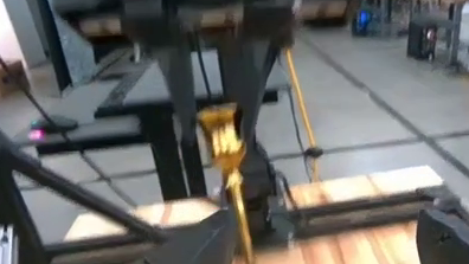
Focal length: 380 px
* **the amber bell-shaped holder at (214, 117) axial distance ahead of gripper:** 127 millimeters
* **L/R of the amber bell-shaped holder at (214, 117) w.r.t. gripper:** Left
